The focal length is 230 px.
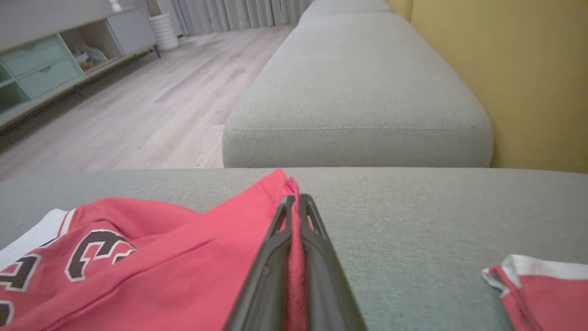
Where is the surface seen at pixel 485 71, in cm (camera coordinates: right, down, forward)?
(42.1, -25.0, 48.1)

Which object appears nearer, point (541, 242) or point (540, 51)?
point (541, 242)

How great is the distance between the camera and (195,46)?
266.9cm

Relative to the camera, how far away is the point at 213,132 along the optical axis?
1159 mm

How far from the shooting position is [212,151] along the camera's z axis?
1.033 metres

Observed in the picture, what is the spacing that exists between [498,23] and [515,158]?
0.944ft

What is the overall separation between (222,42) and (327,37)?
2.407 m

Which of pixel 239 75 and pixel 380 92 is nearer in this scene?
pixel 380 92

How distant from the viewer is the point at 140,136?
1.226 meters

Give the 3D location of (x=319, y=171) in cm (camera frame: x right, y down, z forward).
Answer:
(3.3, -1.7, 30.0)

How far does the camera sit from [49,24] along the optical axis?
1.696 metres

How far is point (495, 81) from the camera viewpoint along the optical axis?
0.444 metres

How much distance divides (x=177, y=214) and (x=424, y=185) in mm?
264

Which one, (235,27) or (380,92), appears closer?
(380,92)

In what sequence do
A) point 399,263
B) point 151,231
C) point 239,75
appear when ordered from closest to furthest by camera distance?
point 399,263 → point 151,231 → point 239,75

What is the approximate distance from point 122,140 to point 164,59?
1.709 meters

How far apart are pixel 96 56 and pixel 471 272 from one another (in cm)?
289.6

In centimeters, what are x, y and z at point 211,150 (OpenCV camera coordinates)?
(-38.2, -15.8, 104.4)

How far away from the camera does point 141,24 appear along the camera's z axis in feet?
7.180

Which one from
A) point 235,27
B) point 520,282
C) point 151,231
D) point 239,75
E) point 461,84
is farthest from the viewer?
point 235,27

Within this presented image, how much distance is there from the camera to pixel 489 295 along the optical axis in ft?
0.527

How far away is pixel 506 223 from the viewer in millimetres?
208

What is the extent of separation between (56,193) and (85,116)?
170.6 centimetres
